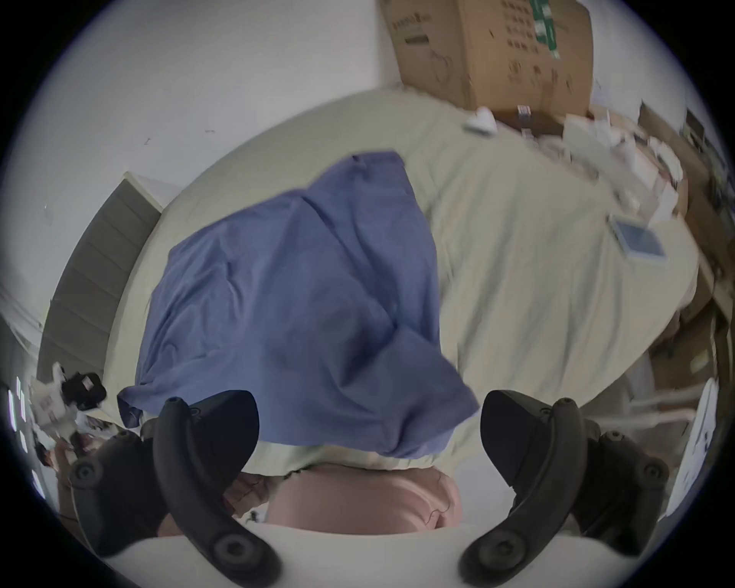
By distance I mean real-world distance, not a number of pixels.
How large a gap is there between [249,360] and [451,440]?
224 mm

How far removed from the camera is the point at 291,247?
0.920 feet

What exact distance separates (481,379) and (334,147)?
1.629 ft

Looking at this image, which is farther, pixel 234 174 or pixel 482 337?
pixel 234 174

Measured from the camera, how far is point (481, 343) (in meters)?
0.176

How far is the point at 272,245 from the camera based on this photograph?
0.289 metres

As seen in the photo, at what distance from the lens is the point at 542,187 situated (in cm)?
23.0

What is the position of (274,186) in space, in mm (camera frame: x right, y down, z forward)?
(-196, -227, 395)

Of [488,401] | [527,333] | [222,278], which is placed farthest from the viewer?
[222,278]

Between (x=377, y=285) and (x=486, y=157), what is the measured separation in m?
0.295

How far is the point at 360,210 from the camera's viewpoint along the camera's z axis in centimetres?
27.0

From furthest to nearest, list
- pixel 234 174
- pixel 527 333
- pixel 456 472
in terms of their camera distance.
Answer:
pixel 234 174 > pixel 527 333 > pixel 456 472

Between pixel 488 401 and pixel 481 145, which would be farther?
pixel 481 145

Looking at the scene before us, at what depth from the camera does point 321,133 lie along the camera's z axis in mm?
484

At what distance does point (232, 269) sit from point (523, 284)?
39.1 centimetres

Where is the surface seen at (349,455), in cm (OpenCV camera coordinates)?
(-1.6, 14.8, 16.4)

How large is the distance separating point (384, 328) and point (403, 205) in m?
0.158

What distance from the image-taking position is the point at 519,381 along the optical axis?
0.151m

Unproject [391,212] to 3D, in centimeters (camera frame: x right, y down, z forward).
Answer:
(3.1, -10.1, 25.7)

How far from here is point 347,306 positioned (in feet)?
0.715

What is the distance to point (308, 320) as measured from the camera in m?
0.223

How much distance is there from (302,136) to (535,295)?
0.683m
